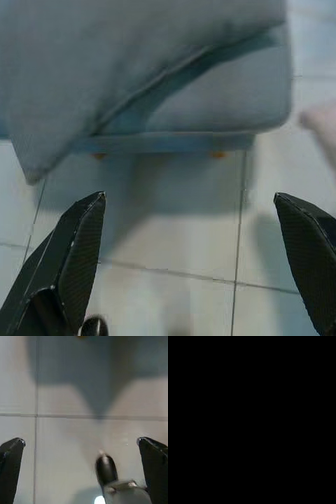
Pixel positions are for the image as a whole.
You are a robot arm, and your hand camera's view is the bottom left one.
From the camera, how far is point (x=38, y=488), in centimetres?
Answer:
66.8 centimetres
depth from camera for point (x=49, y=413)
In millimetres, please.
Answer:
702 millimetres
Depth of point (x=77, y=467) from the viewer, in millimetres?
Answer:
677 millimetres
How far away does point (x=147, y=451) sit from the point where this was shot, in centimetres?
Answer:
10.5 centimetres
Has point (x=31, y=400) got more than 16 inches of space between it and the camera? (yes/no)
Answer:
yes
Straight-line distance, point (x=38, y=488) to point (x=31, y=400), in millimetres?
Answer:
312 millimetres
